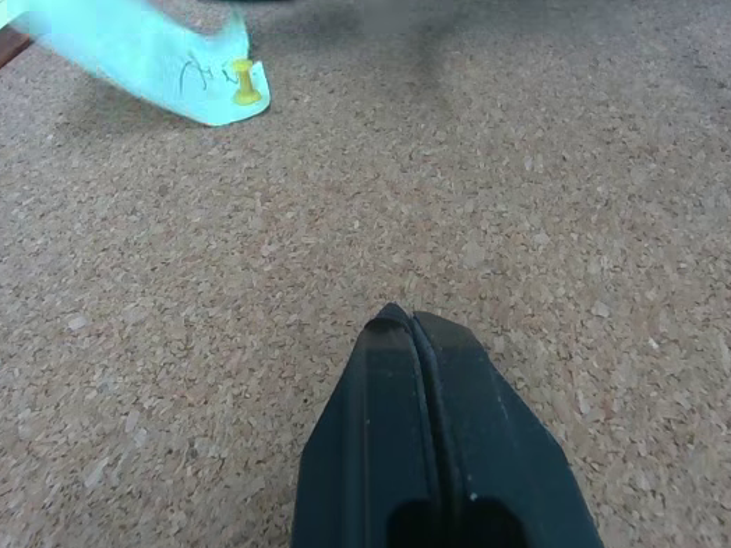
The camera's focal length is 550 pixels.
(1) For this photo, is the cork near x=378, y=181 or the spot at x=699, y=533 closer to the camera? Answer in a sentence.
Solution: In the depth comparison of the cork near x=378, y=181 and the spot at x=699, y=533, the closer one is the spot at x=699, y=533.
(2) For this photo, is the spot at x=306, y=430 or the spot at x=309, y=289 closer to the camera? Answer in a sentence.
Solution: In the depth comparison of the spot at x=306, y=430 and the spot at x=309, y=289, the closer one is the spot at x=306, y=430.
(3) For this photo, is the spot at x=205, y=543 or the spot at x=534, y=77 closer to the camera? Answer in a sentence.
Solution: In the depth comparison of the spot at x=205, y=543 and the spot at x=534, y=77, the closer one is the spot at x=205, y=543.
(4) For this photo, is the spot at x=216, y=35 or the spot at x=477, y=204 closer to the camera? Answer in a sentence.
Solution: In the depth comparison of the spot at x=216, y=35 and the spot at x=477, y=204, the closer one is the spot at x=477, y=204.
